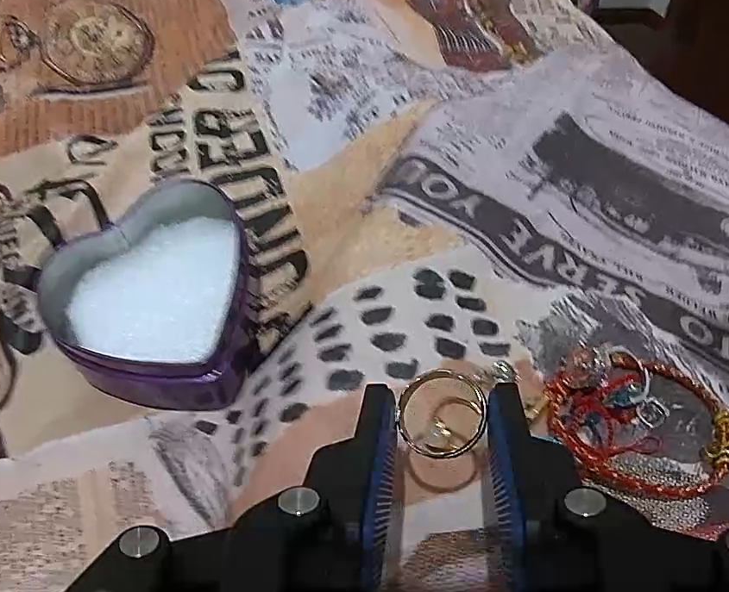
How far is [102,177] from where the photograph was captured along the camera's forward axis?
0.268m

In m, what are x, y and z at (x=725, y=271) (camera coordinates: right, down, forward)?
(0.169, -0.010, 0.207)

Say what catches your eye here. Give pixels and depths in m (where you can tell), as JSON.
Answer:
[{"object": "gold hoop ring", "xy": [440, 423]}, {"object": "purple heart-shaped tin", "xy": [150, 293], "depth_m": 0.214}, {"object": "red braided bracelet", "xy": [641, 428]}, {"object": "bedspread", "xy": [529, 229], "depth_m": 0.215}]

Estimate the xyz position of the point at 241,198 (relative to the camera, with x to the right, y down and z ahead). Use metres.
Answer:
(-0.066, -0.050, 0.272)

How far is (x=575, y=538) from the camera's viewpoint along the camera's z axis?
0.073 meters

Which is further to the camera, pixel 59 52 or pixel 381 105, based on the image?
pixel 59 52

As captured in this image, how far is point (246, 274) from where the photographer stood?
0.215 metres

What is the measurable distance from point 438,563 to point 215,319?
120 millimetres

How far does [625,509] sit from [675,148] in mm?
282

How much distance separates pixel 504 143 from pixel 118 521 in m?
0.246

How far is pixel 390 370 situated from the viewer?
170mm

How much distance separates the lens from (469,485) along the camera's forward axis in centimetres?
14.4

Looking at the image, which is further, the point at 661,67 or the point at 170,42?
the point at 661,67

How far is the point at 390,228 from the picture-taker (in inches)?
8.31

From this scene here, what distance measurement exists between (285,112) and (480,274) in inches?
7.20

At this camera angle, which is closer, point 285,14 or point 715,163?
point 715,163

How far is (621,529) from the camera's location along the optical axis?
6.9 centimetres

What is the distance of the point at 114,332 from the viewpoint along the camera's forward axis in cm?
20.3
